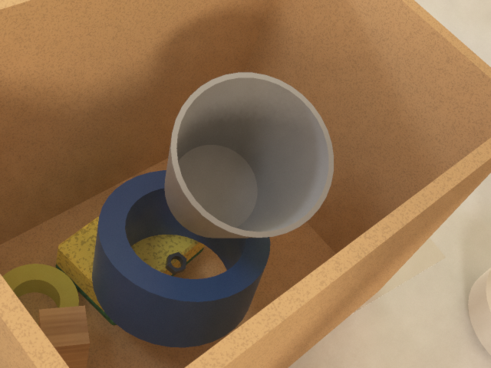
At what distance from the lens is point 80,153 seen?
18.43 inches

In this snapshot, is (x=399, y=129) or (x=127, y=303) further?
(x=399, y=129)

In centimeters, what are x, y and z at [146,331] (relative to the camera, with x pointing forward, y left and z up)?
(41.7, 6.0, -8.9)

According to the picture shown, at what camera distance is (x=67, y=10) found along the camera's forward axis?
351mm

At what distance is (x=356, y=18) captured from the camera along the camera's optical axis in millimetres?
445

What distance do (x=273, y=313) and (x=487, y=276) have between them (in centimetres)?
34.8

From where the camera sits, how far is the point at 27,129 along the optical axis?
15.94 inches

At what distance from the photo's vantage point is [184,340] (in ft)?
1.381

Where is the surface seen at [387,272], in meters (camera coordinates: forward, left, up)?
(0.467, -0.096, -0.060)

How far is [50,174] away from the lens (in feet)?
1.514

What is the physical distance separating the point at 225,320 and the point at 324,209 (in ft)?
0.525

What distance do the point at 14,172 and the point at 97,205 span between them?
0.344ft

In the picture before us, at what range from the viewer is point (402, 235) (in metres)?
0.341

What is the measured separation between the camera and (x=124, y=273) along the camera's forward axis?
397 mm

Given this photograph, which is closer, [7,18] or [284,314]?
[284,314]

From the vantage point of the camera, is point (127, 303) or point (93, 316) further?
point (93, 316)

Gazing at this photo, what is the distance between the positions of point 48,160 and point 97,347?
0.129 m

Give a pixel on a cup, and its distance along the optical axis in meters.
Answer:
[247, 159], 0.449 meters
